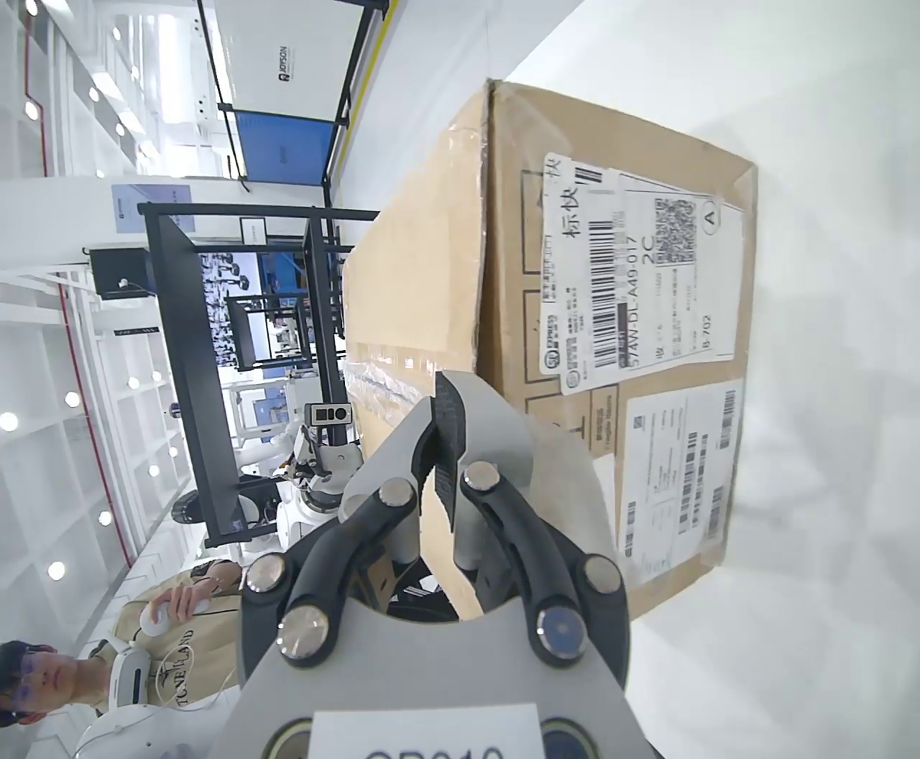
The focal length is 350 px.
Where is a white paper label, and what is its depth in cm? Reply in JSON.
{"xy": [681, 435], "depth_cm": 16.4}
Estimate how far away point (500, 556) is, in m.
0.076
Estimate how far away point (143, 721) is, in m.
0.422
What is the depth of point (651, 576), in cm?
17.7
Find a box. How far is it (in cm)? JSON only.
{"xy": [451, 277], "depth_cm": 13.4}
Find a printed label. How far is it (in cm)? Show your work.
Pixel: (643, 261)
Edge pixels: (639, 375), (644, 178)
Size in pixels = sqrt((644 - 639)^2 + (375 - 178)^2) = 197 px
Physical size ≈ 7.7 cm
Distance from the camera = focal length * physical size / size in pixels = 350 * 7.7 / 197 = 13.7 cm
